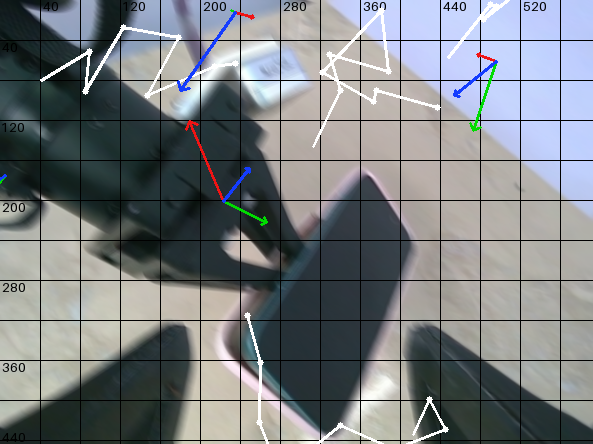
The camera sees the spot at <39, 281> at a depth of 333 millimeters.
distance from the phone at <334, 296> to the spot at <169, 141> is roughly 107 millimeters
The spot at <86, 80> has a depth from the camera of 130 millimeters.
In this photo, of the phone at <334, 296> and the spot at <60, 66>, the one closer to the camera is the spot at <60, 66>.
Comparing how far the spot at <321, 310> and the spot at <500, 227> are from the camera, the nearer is the spot at <321, 310>.
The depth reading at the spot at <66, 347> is 306 millimeters.
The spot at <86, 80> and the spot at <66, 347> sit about 266 millimeters from each other.
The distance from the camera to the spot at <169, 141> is 144 millimeters.
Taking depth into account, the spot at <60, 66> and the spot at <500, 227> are 424 millimeters apart.
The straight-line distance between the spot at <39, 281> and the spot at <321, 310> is 295 millimeters.
